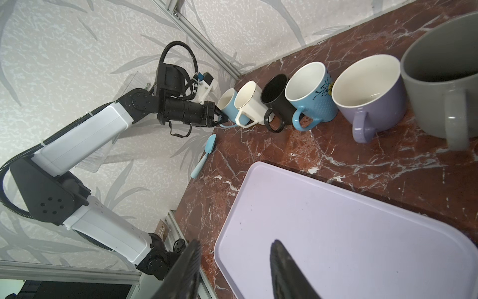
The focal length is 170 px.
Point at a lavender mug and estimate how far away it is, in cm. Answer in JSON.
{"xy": [369, 95], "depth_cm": 30.9}
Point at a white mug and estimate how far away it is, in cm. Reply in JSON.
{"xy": [248, 103], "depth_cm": 44.9}
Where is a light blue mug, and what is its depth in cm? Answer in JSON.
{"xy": [306, 100], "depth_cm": 31.2}
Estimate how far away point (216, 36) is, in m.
0.736
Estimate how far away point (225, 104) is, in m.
0.578
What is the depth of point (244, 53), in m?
0.751
